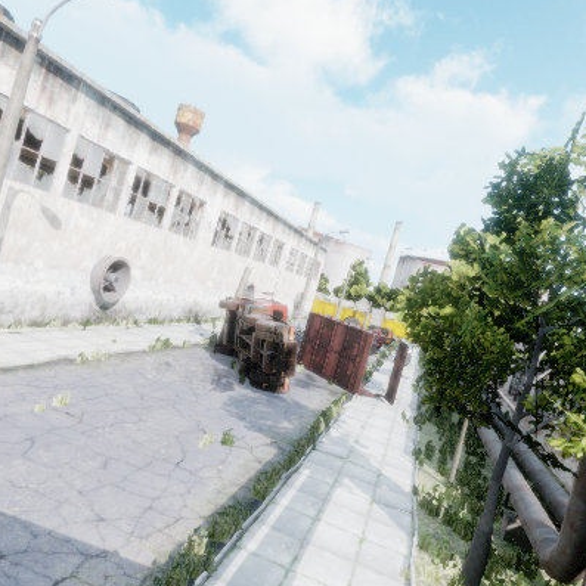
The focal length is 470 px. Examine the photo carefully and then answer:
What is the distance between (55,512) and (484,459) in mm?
14656

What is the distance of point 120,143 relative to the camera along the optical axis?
21347 millimetres

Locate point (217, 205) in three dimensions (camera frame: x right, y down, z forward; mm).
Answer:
(-5027, -5882, 31751)

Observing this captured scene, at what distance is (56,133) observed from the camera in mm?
21544

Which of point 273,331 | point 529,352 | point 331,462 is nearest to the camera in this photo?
point 529,352

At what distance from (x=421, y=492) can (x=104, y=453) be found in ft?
27.1

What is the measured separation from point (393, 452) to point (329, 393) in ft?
21.7

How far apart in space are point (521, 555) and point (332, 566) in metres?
5.23

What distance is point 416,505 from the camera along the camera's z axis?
12.1 metres

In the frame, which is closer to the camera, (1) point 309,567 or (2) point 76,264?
(1) point 309,567

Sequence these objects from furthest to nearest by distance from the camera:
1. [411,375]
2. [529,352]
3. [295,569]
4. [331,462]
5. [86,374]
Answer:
1. [411,375]
2. [86,374]
3. [331,462]
4. [529,352]
5. [295,569]

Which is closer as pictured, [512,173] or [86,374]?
[512,173]

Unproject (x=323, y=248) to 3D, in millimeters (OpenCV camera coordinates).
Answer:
(4279, -6048, 63822)

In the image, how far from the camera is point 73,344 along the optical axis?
18549 mm

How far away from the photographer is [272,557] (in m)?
8.24

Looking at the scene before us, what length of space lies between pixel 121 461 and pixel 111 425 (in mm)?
1913

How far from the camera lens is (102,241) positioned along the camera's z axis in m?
22.1

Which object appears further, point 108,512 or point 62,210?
point 62,210

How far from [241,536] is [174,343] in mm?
15705

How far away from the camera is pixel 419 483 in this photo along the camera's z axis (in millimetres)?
13680

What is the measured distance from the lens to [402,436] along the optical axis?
1823 cm

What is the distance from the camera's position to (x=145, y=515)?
8.45 m

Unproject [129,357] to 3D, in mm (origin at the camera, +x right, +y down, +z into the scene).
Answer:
(-6419, 2537, 18828)
